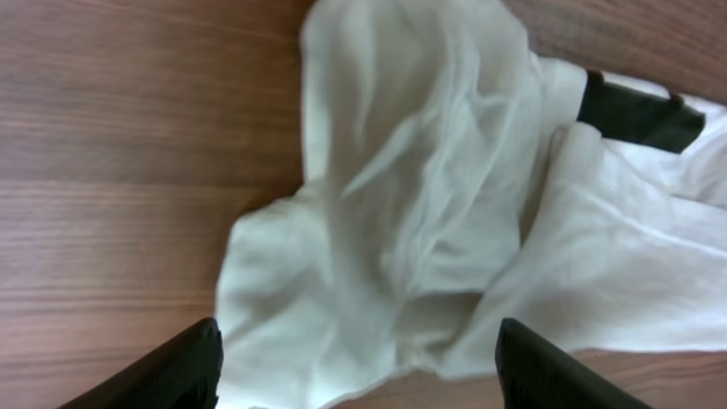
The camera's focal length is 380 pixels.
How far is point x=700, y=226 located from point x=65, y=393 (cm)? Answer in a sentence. Going straight from point x=700, y=226 to point x=65, y=393 covers 28.2 cm.
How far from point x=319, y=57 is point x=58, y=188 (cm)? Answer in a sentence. From point x=58, y=188 to point x=319, y=57 it is 8.4 cm.
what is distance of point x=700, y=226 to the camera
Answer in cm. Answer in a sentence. The range from the camera to point x=700, y=226 is 18.0 cm.
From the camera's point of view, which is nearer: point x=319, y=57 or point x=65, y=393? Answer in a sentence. Of point x=65, y=393 and point x=319, y=57, the one nearer the lens is point x=319, y=57.
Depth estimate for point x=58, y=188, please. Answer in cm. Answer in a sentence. Judging by eye, point x=58, y=188 is 10.5 cm from the camera.
